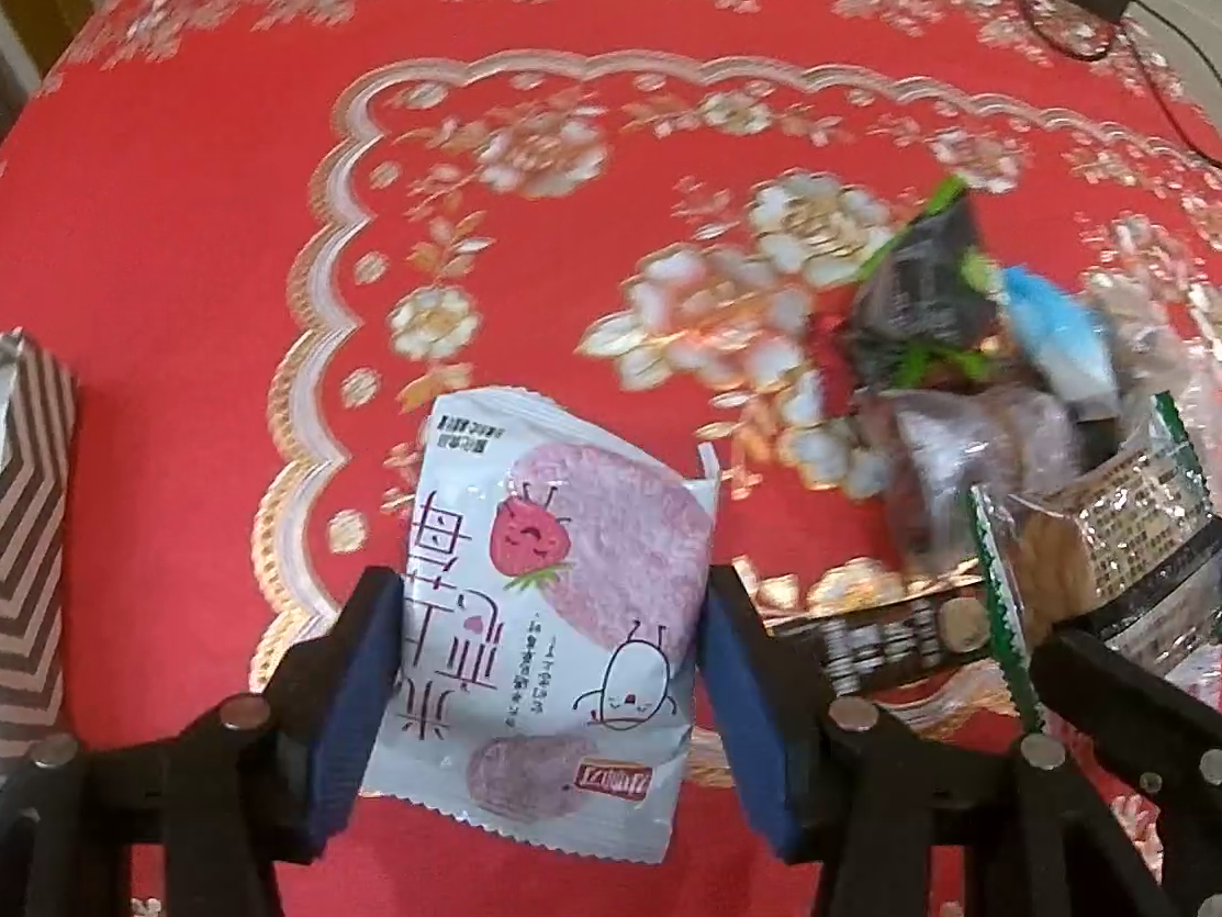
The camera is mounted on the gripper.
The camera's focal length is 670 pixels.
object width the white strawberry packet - 1.9 in
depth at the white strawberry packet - 4.1 in
